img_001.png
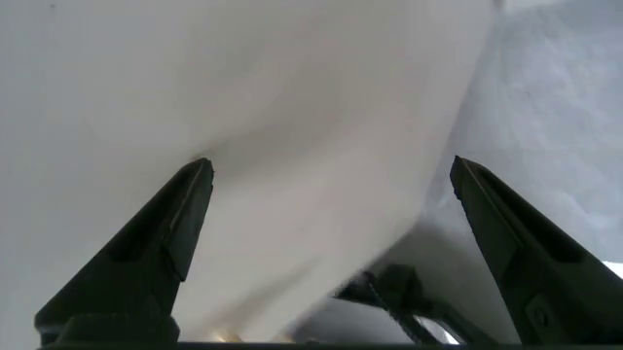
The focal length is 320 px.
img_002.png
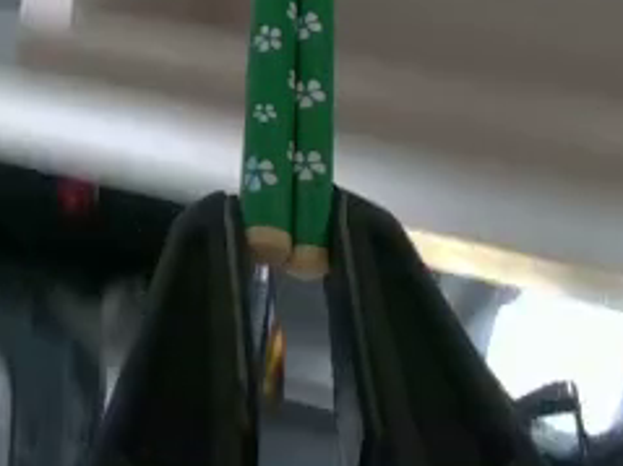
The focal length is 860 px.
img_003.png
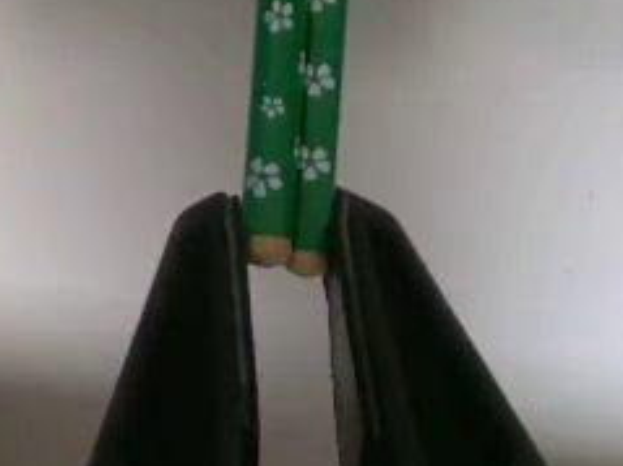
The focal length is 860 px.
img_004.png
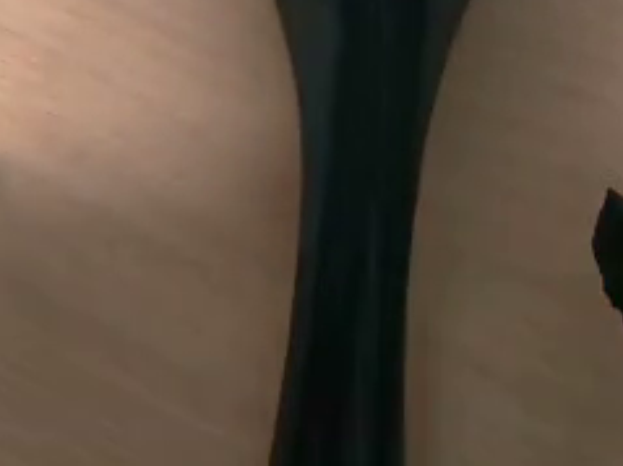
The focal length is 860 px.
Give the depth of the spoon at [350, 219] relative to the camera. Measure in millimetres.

135

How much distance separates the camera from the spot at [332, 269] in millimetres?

134

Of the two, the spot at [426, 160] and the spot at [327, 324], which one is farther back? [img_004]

spot at [426, 160]

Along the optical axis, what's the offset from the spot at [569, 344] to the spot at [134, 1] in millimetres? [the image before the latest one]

-32

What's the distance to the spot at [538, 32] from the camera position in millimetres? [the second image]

380

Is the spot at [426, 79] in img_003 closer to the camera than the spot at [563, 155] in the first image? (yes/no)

yes

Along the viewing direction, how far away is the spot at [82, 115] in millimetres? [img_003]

212

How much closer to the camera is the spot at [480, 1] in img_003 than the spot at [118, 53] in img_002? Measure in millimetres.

65

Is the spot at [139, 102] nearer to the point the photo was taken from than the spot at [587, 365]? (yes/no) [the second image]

yes

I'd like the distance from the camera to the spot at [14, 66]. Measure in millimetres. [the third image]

208

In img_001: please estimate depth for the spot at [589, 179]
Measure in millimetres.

554

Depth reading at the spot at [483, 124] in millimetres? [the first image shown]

627

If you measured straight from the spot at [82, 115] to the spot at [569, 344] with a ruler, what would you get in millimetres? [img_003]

142

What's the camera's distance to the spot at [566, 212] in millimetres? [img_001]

574

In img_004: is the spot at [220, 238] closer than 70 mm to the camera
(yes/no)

no

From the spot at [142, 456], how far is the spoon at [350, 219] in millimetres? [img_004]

53

